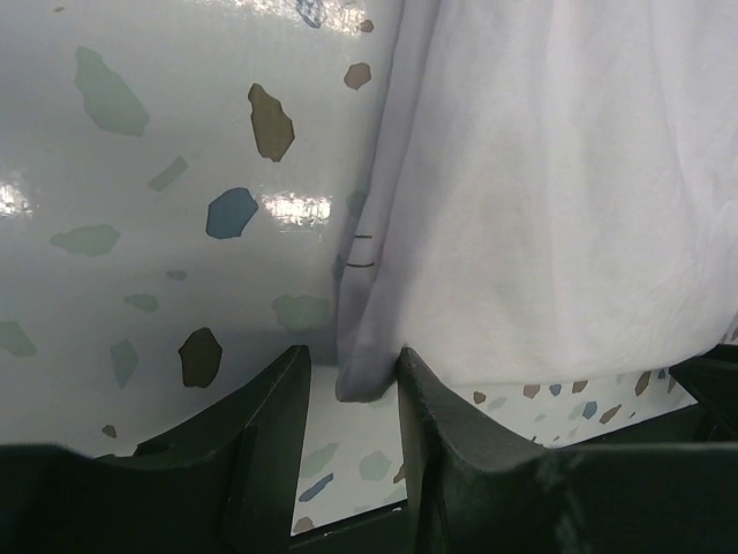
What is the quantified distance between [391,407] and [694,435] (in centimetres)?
32.2

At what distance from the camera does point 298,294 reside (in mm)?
142

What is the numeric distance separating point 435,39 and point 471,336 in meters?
0.093

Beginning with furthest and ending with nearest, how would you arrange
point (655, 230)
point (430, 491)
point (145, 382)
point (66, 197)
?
point (655, 230)
point (145, 382)
point (66, 197)
point (430, 491)

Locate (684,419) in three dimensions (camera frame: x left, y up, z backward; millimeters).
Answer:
(-239, -107, -344)

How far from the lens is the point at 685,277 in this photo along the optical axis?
0.197 metres

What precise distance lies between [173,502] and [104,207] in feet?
0.279

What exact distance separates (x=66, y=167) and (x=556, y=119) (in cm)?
13.5

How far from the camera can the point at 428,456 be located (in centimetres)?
6.7

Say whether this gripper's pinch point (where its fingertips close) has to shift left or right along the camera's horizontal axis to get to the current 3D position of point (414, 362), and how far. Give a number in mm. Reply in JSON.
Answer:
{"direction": "right", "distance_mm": 19}

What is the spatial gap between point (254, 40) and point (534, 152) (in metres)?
0.085

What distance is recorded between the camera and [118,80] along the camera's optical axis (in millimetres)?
99

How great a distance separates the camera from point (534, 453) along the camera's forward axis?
0.071 m

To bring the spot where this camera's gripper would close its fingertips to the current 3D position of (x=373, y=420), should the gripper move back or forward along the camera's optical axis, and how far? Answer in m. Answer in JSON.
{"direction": "forward", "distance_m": 0.033}

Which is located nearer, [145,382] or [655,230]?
[145,382]

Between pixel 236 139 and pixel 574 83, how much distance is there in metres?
0.103

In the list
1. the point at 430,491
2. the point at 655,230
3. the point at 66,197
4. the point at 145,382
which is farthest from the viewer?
the point at 655,230

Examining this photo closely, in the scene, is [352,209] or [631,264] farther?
[631,264]

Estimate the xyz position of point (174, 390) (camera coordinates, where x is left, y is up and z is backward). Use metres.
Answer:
(0.061, -0.033, -0.135)

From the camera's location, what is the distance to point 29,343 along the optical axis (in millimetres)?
111

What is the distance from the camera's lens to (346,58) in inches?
4.74

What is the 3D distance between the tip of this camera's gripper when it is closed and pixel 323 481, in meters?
0.067

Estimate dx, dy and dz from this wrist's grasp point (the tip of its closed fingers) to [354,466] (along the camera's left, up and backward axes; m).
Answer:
(0.001, -0.053, -0.038)

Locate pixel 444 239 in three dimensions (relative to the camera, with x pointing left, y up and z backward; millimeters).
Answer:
(-20, 12, -134)

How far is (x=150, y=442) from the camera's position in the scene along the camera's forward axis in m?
0.073

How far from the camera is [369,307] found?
140 mm

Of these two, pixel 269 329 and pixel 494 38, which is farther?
pixel 269 329
